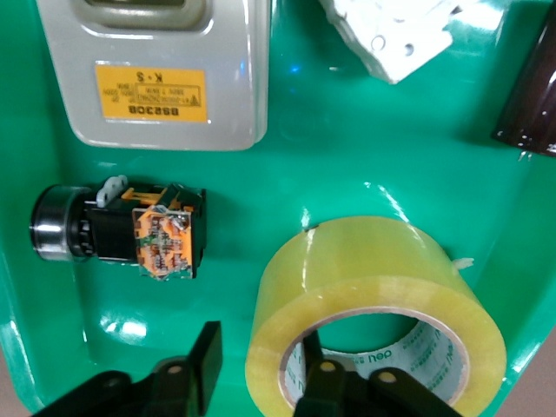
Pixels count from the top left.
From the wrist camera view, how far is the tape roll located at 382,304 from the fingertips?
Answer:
The tape roll located at 382,304 is 67 millimeters away.
